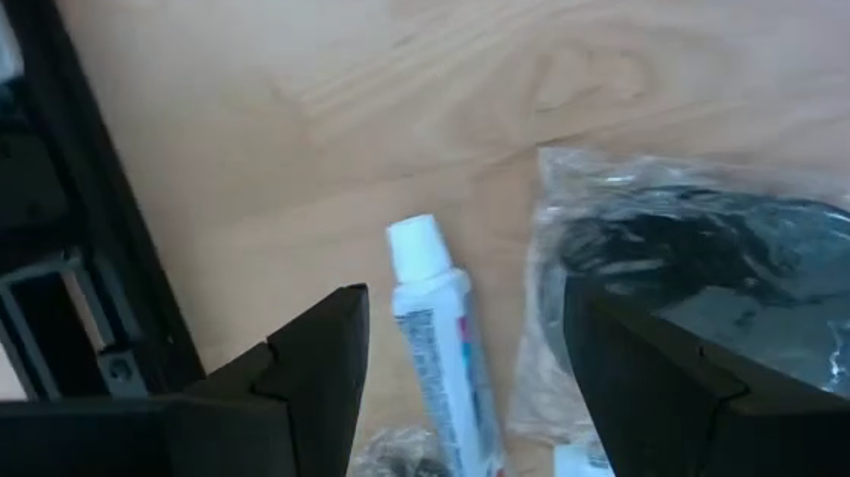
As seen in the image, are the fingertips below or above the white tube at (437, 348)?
Above
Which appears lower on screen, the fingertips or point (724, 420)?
Point (724, 420)
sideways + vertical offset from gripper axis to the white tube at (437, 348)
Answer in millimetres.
Left: 4 millimetres and down: 37 millimetres
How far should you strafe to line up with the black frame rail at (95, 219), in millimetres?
Left: 127 millimetres
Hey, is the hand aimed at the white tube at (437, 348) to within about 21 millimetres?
Nope
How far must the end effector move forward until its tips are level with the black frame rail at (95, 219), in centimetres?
Approx. 6.8 centimetres
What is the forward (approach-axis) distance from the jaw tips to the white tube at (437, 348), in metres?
Approx. 0.032 metres
